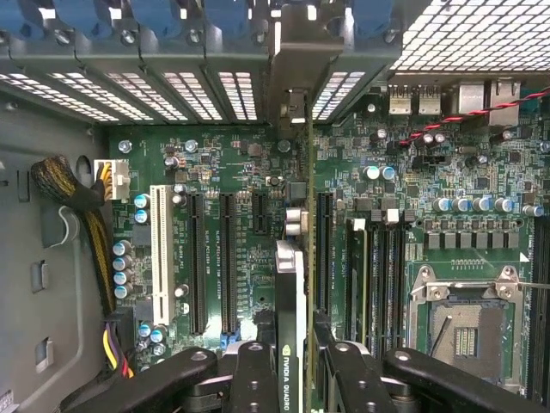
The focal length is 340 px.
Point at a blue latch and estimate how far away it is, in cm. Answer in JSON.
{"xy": [88, 16], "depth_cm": 9.5}
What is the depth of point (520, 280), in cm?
22.3
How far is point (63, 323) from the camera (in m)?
0.177
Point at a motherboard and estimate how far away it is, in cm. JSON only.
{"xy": [424, 234], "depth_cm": 21.9}
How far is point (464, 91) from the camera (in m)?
0.187
